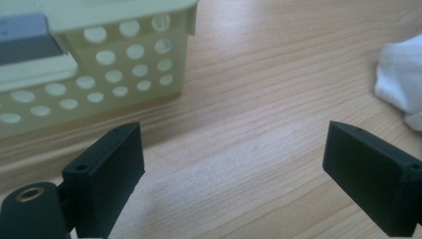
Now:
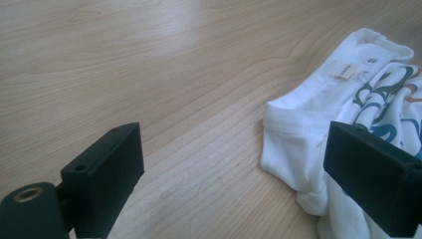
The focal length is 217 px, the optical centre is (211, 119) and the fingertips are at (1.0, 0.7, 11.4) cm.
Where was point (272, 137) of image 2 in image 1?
[387, 71]
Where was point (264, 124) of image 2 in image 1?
[379, 61]
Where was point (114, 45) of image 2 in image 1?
out of view
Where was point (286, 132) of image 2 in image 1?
[409, 62]
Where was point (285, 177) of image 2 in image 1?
[398, 100]
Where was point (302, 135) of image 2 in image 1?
out of view
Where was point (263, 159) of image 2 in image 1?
[377, 86]
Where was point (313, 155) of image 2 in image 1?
out of view
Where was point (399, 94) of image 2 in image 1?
out of view
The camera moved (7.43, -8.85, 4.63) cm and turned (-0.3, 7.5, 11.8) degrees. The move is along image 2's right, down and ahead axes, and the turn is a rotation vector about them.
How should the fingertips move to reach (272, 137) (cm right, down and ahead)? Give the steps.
In image 1: (387, 71)
Lens distortion: small
Corrected for the turn = (387, 71) rotated by (0.3, -7.5, -11.8) degrees = (333, 45)
Parallax in y = 45 - 137 = -92 px
Pixels from centre = 45 - 119 = -74 px
Depth = (focal length * move down - pixels from centre * move ahead) / parallax = (217 * (-8.85) - (-74) * 4.63) / (-92) = (-1920.45 - (-342.62)) / (-92) = -1577.83 / (-92) = 17.2 cm
Right of the camera = (x - centre x) * depth / focal length = (272 - 211) * 17.2 / 217 = 4.8 cm
Down from the camera = (y - centre y) * depth / focal length = (137 - 119) * 17.2 / 217 = 1.4 cm
From the fingertips = (right, down, depth) - fingertips = (4.8, 1.4, 17.2) - (1.0, 0.7, 11.4) = (3.8, 0.7, 5.8) cm
Between the fingers? no
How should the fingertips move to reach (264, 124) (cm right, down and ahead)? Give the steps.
In image 1: (379, 61)
Lens distortion: small
Corrected for the turn = (379, 61) rotated by (0.3, -7.5, -11.8) degrees = (324, 37)
Parallax in y = 37 - 124 = -87 px
Pixels from centre = 37 - 119 = -82 px
Depth = (focal length * move down - pixels from centre * move ahead) / parallax = (217 * (-8.85) - (-82) * 4.63) / (-87) = (-1920.45 - (-379.66)) / (-87) = -1540.79 / (-87) = 17.7 cm
Right of the camera = (x - centre x) * depth / focal length = (264 - 211) * 17.7 / 217 = 4.3 cm
Down from the camera = (y - centre y) * depth / focal length = (124 - 119) * 17.7 / 217 = 0.4 cm
From the fingertips = (right, down, depth) - fingertips = (4.3, 0.4, 17.7) - (1.0, 0.7, 11.4) = (3.3, -0.3, 6.3) cm
Between the fingers? no
